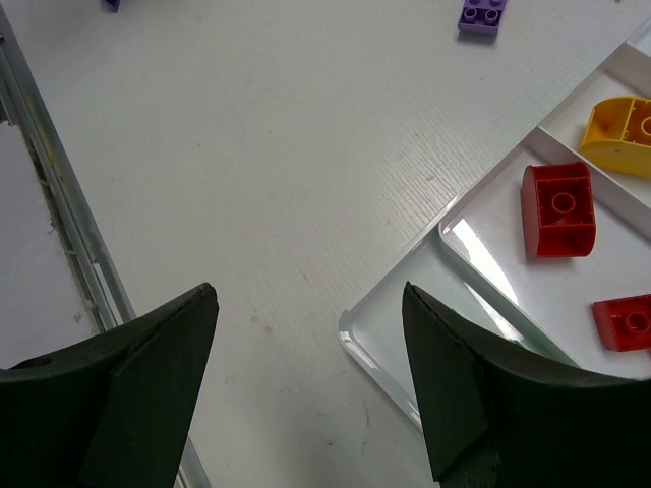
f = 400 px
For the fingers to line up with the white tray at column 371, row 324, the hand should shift 4 cm right.
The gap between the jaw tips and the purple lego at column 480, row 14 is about 30 cm.
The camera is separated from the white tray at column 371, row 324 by 31 cm.
